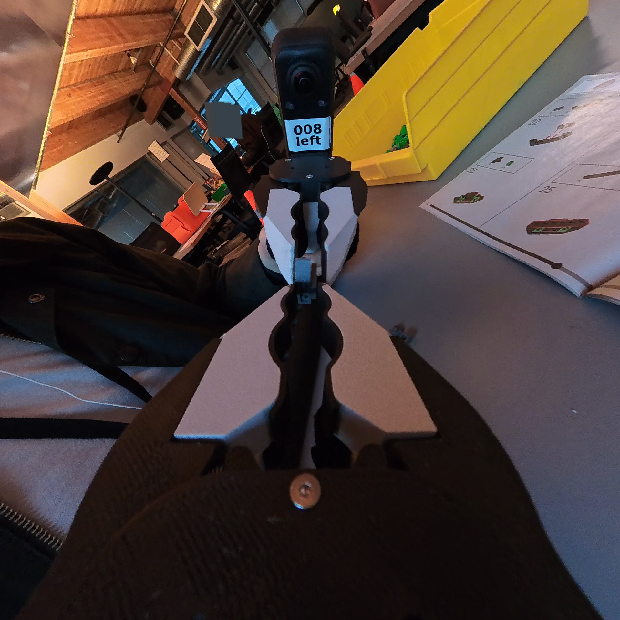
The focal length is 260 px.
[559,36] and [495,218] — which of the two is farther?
[559,36]

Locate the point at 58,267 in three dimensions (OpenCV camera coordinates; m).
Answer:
(-0.285, -0.048, 0.295)

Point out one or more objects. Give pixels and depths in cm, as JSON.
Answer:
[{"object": "strip", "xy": [303, 272], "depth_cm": 14.0}, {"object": "yellow bin", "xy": [453, 84], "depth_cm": 26.6}, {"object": "open instruction booklet", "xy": [536, 208], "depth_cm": 19.7}]

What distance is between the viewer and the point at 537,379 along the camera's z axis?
13.7 centimetres

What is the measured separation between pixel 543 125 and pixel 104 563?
0.39 m

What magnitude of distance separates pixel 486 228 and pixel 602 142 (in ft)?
0.30

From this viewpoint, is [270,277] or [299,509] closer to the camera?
[299,509]

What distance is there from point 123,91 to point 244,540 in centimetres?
708.6

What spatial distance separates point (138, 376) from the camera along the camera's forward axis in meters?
0.28

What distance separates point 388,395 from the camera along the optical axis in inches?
2.90

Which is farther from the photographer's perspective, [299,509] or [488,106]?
[488,106]

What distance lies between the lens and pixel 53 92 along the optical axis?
2959 millimetres

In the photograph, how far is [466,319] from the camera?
182 mm

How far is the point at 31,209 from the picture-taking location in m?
3.39

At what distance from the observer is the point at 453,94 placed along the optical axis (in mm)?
272

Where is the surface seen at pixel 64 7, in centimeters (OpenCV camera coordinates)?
(-231.7, -284.6, 245.1)

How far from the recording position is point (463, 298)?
194 millimetres

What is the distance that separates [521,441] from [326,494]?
0.424ft
